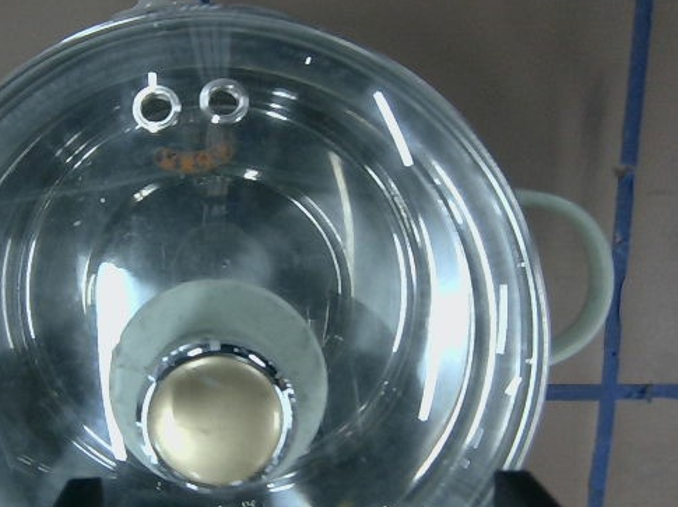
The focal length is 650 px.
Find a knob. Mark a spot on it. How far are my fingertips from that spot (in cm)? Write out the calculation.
Where the fingertips would meet: at (293, 488), depth: about 16.0 cm
Knob: at (217, 419), depth: about 17.9 cm
Ahead = object depth - fingertip depth = 17.9 - 16.0 = 1.9 cm
Right of the fingertips: about -2.0 cm
Down from the fingertips: about -1.2 cm
Straight-line distance = sqrt(ahead^2 + right^2 + down^2) = sqrt(1.9^2 + (-2.0)^2 + (-1.2)^2) = 3.0 cm
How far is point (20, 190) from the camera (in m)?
0.251
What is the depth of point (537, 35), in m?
0.356
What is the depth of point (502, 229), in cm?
23.8
